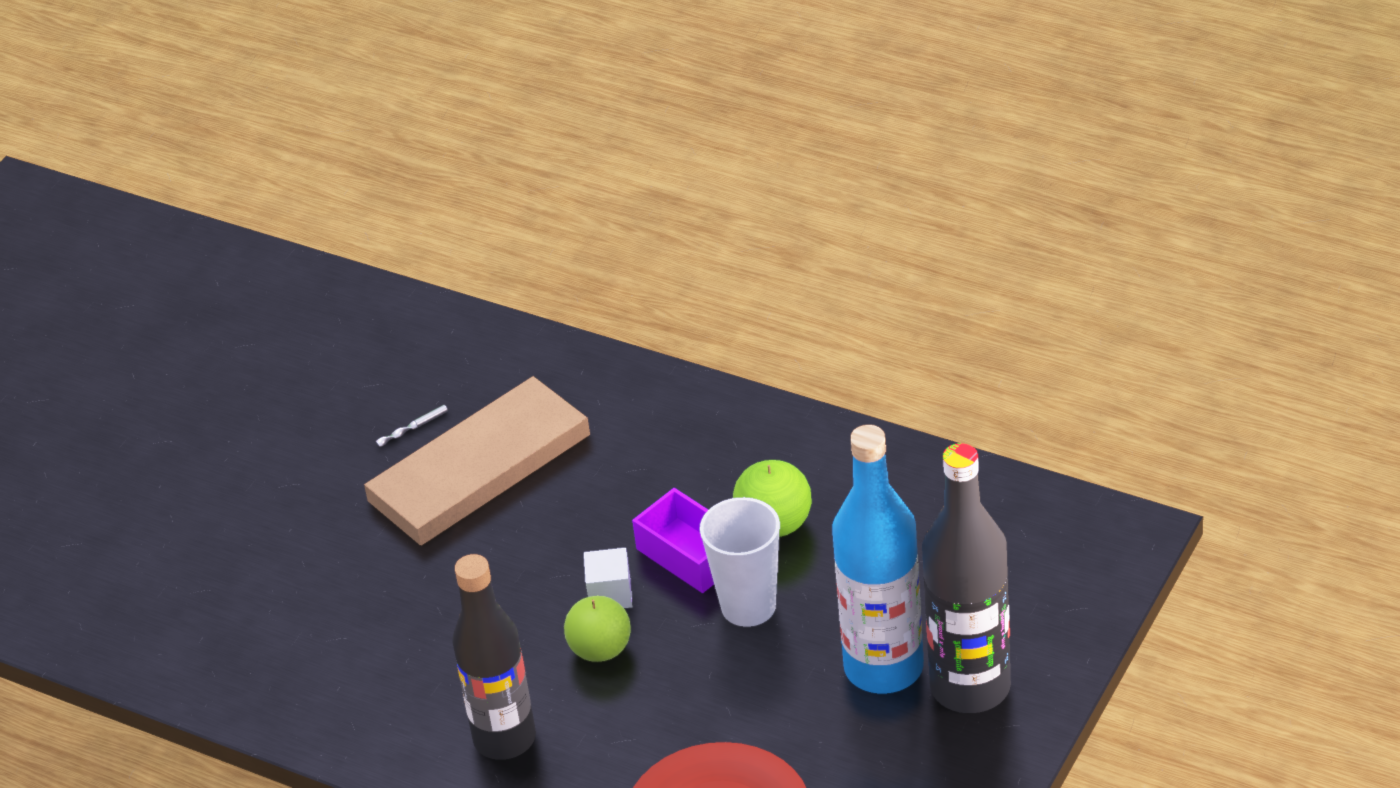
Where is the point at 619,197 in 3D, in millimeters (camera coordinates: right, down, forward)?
(-117, -287, 4826)

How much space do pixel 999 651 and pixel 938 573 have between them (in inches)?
4.85

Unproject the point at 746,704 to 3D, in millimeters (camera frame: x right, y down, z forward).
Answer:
(44, 292, 3110)

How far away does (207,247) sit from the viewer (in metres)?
3.658

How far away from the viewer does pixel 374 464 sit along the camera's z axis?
3387mm

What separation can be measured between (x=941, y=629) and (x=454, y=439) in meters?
0.612

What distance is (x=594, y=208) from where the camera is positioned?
4.812 metres

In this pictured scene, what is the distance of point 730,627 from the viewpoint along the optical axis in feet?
10.441

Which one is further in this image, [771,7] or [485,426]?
[771,7]

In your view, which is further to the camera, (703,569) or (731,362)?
(731,362)

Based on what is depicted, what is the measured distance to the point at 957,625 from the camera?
299.7cm

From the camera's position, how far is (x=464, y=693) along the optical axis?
3.045 metres

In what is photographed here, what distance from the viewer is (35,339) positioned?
357.1cm

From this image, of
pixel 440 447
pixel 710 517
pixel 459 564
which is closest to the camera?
pixel 459 564

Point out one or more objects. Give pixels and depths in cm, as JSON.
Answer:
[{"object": "box", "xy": [476, 460], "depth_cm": 334.2}, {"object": "cup", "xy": [743, 558], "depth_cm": 310.0}]

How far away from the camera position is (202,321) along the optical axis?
3569 mm

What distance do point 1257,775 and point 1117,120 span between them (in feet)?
4.091

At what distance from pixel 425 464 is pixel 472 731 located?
0.364 meters
